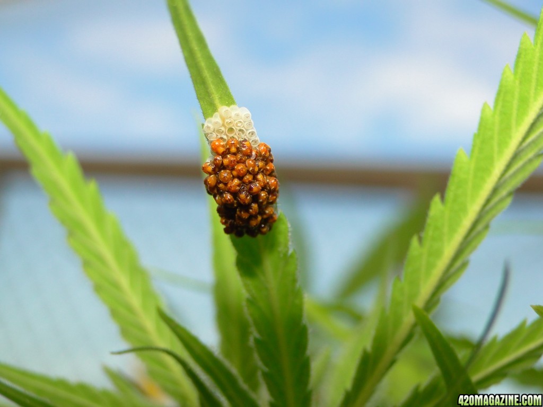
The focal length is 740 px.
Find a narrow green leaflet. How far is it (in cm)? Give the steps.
Position in the image: (231, 300)
Opposite edges: (199, 129), (251, 389)
Apparent size = √((251 − 199)² + (389 − 129)²) = 265 px
Actual size ≈ 3.2 cm
Depth = focal length × actual size / apparent size = 740 × 3.2 / 265 = 8.9 cm
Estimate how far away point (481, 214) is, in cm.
7.5
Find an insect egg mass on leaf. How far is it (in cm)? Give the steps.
Position in the image: (240, 173)
Opposite edges: (225, 106), (254, 236)
Apparent size = √((254 − 225)² + (236 − 106)²) = 133 px
Actual size ≈ 1.3 cm
Depth = focal length × actual size / apparent size = 740 × 1.3 / 133 = 7.2 cm
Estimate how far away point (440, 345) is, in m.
0.073
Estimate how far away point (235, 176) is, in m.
0.071
